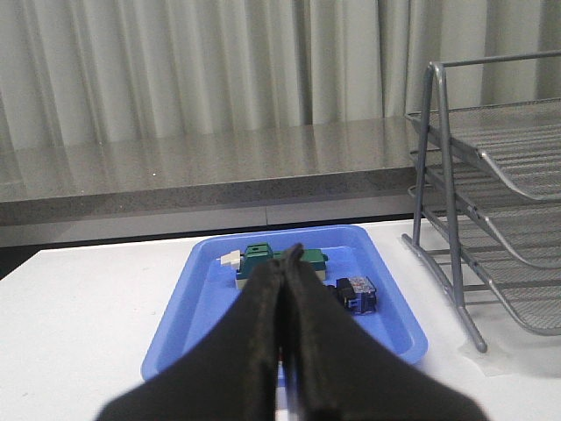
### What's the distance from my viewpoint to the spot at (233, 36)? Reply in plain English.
Depth: 1218 mm.

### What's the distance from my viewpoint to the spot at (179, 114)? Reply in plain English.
Depth: 1301 mm.

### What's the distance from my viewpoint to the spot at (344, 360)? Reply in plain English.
Depth: 71 mm.

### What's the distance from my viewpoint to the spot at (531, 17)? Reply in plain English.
Depth: 1174 mm.

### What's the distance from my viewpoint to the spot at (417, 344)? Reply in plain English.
Depth: 386 mm.

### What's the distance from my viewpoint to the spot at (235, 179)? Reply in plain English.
Depth: 752 mm.

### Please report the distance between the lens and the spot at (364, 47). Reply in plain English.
The camera is 1199 mm from the spot at (364, 47).

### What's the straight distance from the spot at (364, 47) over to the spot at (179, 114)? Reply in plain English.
They're about 573 mm apart.

